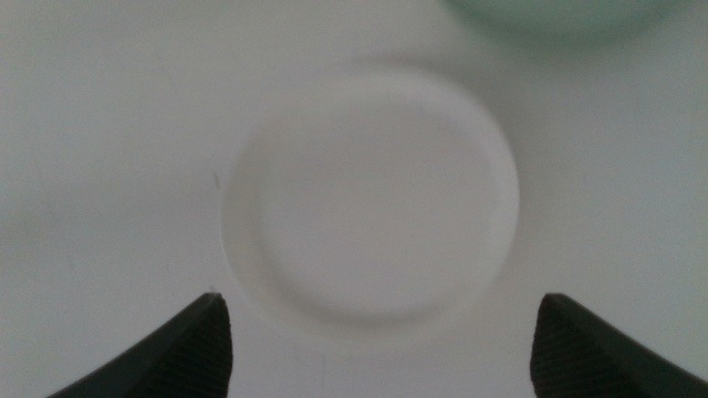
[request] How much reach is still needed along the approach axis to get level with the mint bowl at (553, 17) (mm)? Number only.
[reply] 255
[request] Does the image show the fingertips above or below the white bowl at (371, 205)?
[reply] below
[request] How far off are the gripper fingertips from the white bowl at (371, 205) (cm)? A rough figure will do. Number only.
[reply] 20
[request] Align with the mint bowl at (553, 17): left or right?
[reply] right
